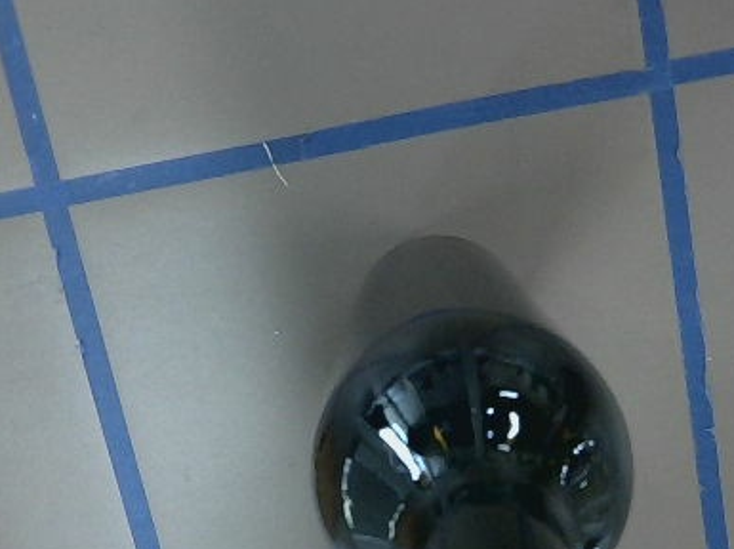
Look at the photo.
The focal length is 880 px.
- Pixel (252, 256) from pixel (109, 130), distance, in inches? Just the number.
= 2.8
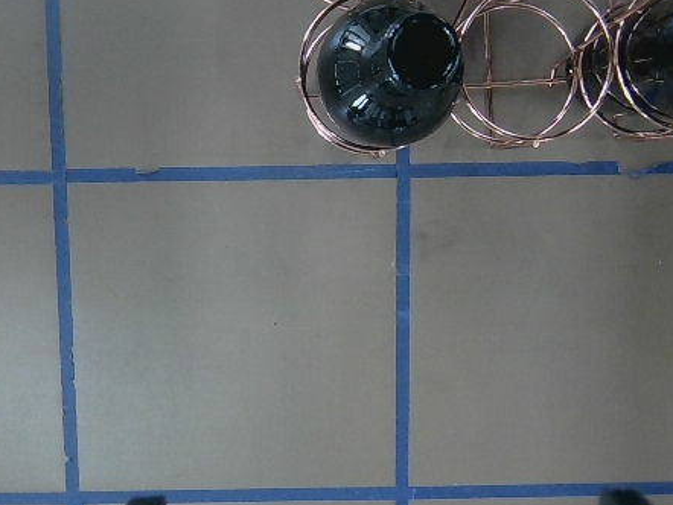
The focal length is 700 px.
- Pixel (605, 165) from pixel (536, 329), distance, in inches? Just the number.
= 5.0
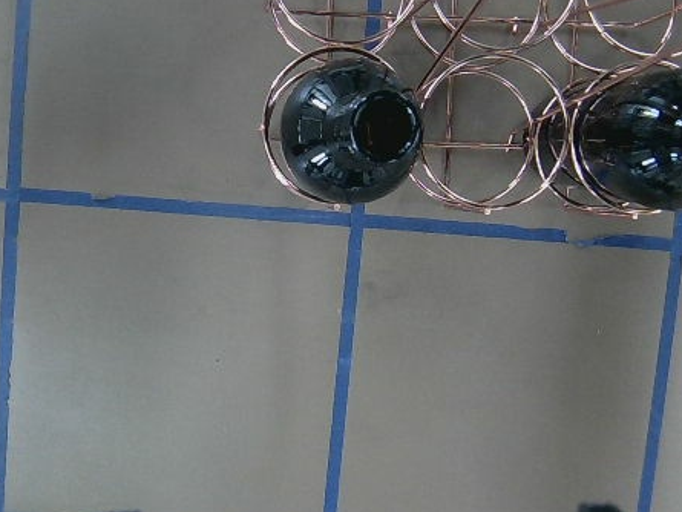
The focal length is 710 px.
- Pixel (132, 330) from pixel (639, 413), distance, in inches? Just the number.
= 15.0
